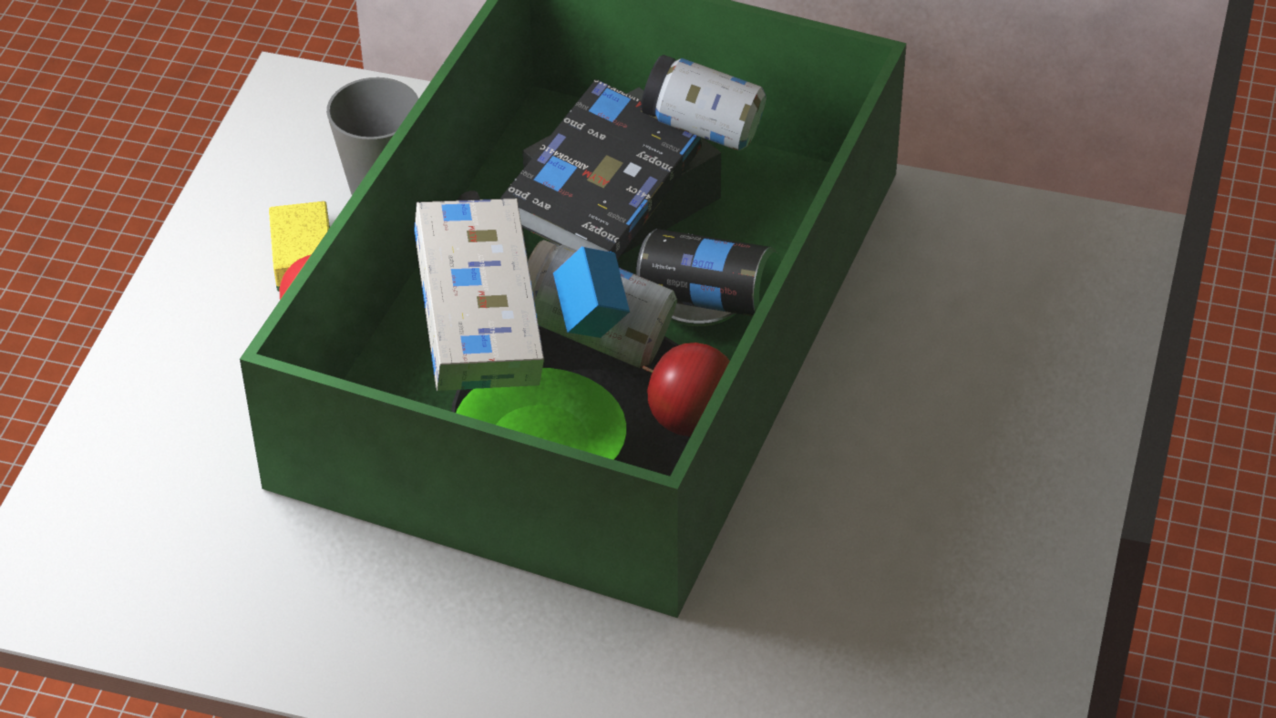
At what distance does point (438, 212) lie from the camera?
7.861ft

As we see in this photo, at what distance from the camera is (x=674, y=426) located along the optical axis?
235.9cm

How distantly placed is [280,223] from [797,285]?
0.531 m

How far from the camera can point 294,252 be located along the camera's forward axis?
8.441ft

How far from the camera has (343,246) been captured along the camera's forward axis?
2.413m

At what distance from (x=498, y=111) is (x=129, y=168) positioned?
4.133 feet

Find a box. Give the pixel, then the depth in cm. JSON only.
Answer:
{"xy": [478, 294], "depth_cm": 234.6}

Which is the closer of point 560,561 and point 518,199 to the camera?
point 560,561

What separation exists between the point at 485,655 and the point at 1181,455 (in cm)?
141.1

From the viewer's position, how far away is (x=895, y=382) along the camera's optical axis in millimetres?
2497

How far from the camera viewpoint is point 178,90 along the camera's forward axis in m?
3.932

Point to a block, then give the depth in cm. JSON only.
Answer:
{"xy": [591, 292], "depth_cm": 233.7}

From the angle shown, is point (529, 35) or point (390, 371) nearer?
point (390, 371)

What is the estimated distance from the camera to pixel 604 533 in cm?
226.4

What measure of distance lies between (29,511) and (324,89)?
60.9cm

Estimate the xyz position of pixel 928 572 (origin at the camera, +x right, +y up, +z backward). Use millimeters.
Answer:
(252, -186, -2342)

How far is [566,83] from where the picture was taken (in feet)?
9.060

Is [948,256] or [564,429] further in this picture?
[948,256]

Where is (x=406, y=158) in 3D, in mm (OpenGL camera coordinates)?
(-215, 186, -2502)
